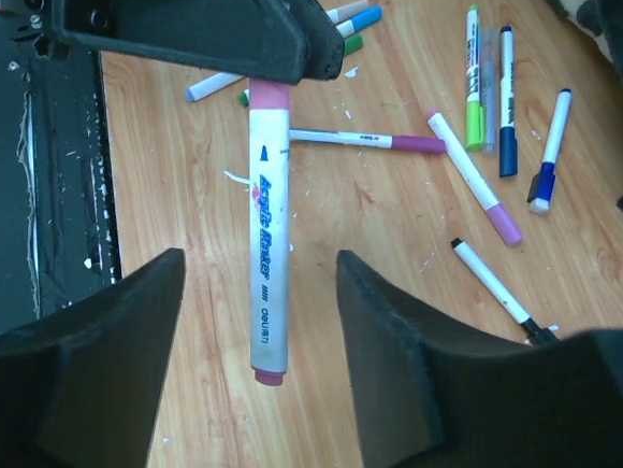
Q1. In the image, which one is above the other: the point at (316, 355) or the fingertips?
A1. the fingertips

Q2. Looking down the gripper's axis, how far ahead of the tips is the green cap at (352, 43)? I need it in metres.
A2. 0.270

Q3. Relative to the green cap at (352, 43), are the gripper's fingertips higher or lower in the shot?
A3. lower

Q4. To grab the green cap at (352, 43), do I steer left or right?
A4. right

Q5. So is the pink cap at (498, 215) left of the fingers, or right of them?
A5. right

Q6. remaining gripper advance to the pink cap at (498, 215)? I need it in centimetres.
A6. 11.4

